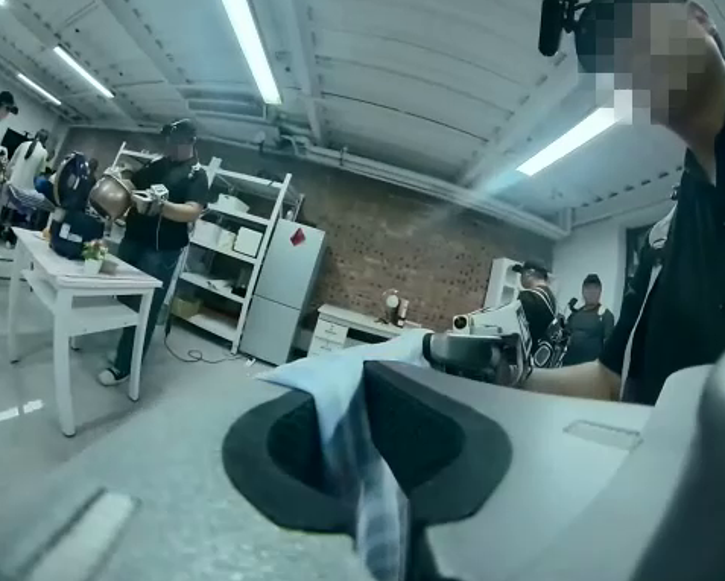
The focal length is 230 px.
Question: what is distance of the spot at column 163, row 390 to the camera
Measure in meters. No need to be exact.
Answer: Approx. 1.26 m.

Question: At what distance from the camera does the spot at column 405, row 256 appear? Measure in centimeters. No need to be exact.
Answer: Approx. 294 cm.

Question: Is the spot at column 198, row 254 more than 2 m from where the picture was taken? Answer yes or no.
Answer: Yes.

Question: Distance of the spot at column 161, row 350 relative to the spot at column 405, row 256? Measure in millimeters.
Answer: Approx. 2845 mm.

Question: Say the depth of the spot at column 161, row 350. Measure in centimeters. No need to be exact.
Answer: Approx. 165 cm.

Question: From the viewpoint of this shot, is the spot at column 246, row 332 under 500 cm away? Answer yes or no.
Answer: Yes.

